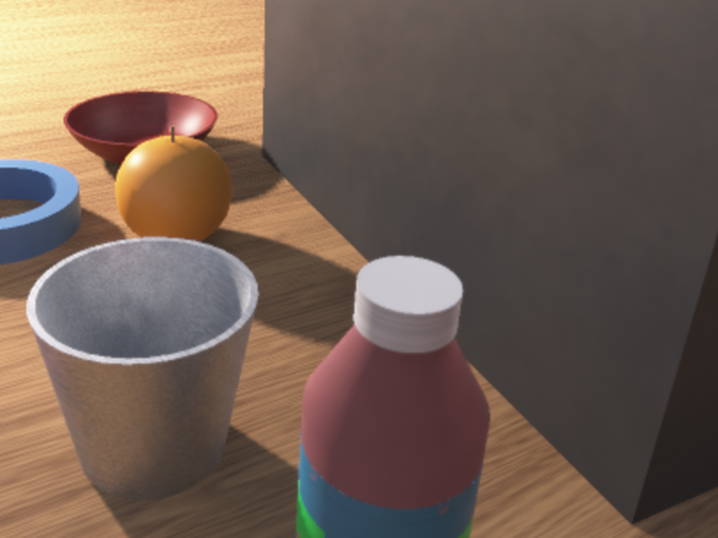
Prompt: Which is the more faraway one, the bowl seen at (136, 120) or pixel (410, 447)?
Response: bowl seen at (136, 120)

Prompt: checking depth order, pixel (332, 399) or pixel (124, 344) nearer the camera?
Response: pixel (332, 399)

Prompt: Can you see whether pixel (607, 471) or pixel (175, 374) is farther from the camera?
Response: pixel (607, 471)

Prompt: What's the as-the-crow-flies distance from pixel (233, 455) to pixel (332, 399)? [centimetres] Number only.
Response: 14.2

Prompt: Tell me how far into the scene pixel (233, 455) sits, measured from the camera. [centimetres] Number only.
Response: 36.5

